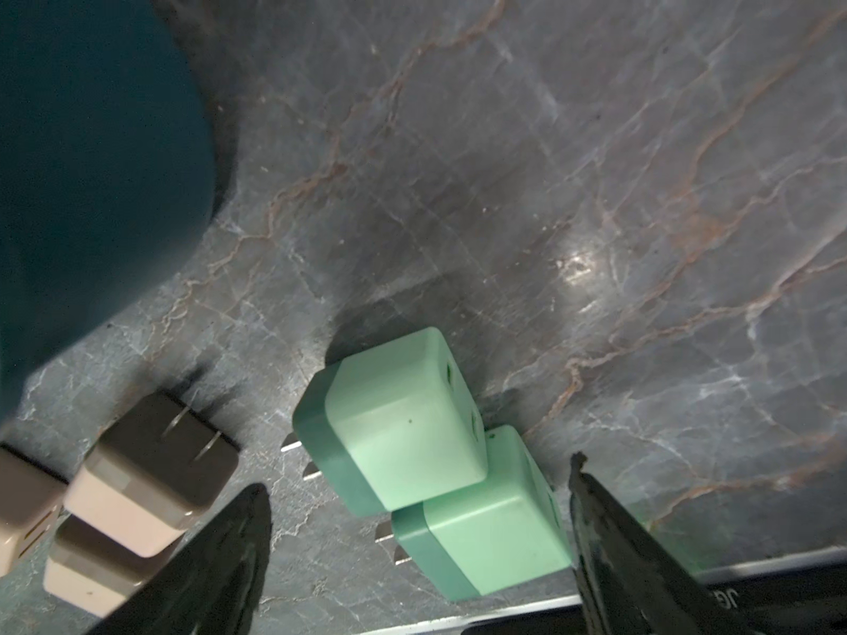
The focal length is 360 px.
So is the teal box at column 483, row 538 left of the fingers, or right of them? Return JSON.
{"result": "right"}
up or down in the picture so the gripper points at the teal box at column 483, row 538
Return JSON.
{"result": "down"}
